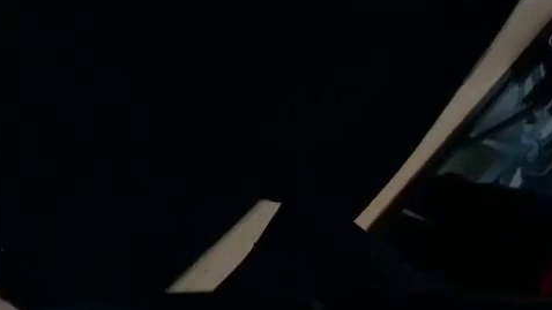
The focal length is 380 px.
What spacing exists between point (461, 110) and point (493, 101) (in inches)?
1.38

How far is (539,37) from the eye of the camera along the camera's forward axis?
0.277 m

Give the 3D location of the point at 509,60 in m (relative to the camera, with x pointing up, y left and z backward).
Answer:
(0.071, -0.174, -0.273)

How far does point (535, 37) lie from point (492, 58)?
5.0 cm

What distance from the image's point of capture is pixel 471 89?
26.4 cm

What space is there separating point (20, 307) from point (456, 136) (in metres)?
0.286

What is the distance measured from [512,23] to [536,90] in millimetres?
56

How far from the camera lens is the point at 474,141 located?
289 millimetres

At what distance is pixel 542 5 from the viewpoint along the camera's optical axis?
0.867 feet

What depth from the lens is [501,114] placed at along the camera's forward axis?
28.3 centimetres

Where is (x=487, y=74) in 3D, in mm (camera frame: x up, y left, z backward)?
(59, -154, -267)

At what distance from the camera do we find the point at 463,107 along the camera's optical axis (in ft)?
0.881

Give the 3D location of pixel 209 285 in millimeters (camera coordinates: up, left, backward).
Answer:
(-75, 38, -217)

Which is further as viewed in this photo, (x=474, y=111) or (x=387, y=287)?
(x=474, y=111)

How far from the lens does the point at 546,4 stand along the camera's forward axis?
0.267 metres

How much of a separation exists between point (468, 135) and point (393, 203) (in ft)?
0.267

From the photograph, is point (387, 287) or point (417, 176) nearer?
point (387, 287)

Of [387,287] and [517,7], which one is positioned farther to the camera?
[517,7]

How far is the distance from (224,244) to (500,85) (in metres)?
0.235

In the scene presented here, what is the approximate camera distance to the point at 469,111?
27.3 centimetres

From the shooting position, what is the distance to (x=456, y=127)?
0.274 meters
